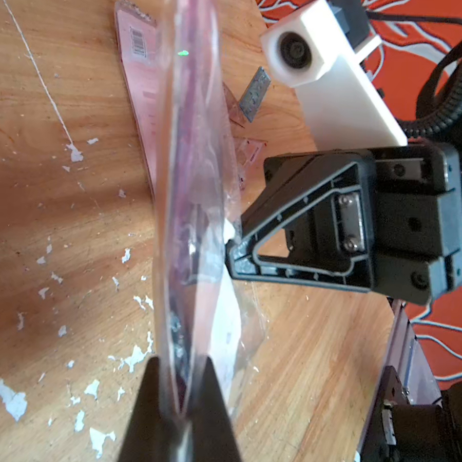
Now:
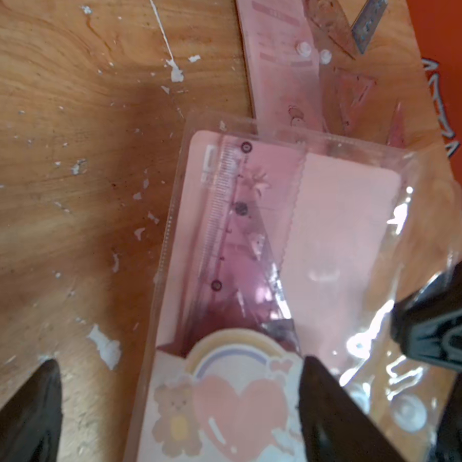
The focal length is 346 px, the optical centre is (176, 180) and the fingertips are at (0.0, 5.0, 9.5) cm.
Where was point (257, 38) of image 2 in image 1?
[149, 119]
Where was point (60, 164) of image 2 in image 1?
out of view
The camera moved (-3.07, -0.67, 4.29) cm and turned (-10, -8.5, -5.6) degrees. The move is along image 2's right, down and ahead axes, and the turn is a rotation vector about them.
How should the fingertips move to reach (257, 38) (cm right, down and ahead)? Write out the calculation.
Match in image 1: (149, 119)
Lens distortion: small
Corrected for the turn = (149, 119) rotated by (10, 8.5, 5.6) degrees = (210, 54)
Disparity in x = 210 − 257 = -47 px
Pixels from centre = 210 − 176 = 34 px
Depth = (focal length × move right − pixels from centre × move ahead) / disparity = (346 × (-3.07) − 34 × 4.29) / (-47) = (-1062.22 − 145.86) / (-47) = -1208.08 / (-47) = 25.7 cm
Right of the camera ≈ 6.0 cm
Down from the camera ≈ -9.8 cm
Offset = (right, down, depth) − fingertips = (6.0, -9.8, 25.7) − (0.0, 5.0, 9.5) = (6.0, -14.8, 16.2) cm
If I closed now, would that point be between the fingertips? no
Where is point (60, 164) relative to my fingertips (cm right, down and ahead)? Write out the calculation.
Match in image 1: out of view, so can't triangulate
Depth ≈ 14.9 cm
Right of the camera = (x − centre x) × depth / focal length = (60 − 176) × 14.9 / 346 = -5.0 cm
Down from the camera = (y − centre y) × depth / focal length = (164 − 180) × 14.9 / 346 = -0.7 cm
Offset = (right, down, depth) − fingertips = (-5.0, -0.7, 14.9) − (0.0, 5.0, 9.5) = (-5.0, -5.7, 5.4) cm
If I closed now, would that point be between the fingertips? no
